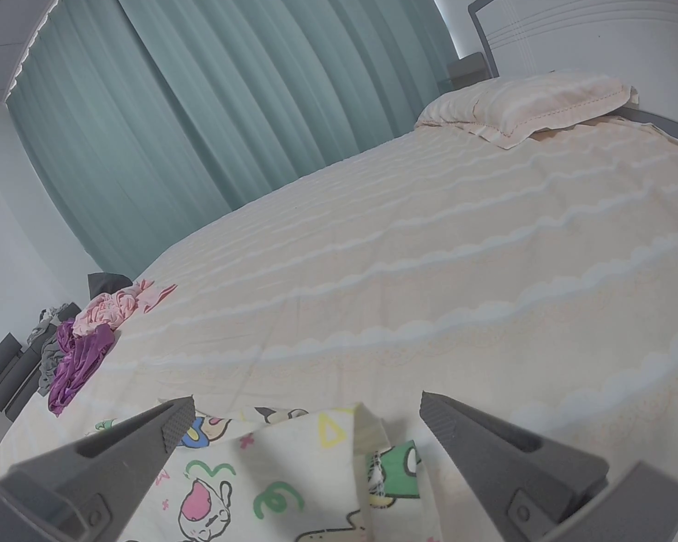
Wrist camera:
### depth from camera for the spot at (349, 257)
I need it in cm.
roughly 27.5 cm

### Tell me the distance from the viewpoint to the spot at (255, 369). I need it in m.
roughly 0.183 m

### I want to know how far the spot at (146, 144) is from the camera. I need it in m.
roughly 1.162 m

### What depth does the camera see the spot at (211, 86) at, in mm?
roughly 1024 mm

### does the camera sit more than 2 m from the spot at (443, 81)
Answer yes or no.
no

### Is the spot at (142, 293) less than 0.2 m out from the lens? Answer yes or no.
no

